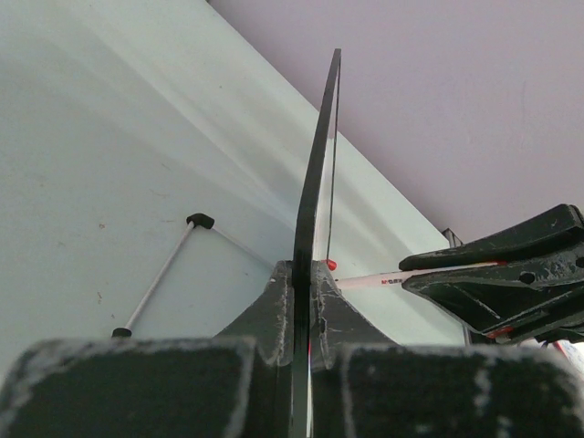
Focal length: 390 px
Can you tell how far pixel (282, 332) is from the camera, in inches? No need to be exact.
3 in
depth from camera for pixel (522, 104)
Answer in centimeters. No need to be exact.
73 cm
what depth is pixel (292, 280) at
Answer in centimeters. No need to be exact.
12 cm
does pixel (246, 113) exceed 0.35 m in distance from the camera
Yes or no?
yes
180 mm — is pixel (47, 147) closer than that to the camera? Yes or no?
no
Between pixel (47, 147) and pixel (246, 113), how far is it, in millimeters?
309 mm
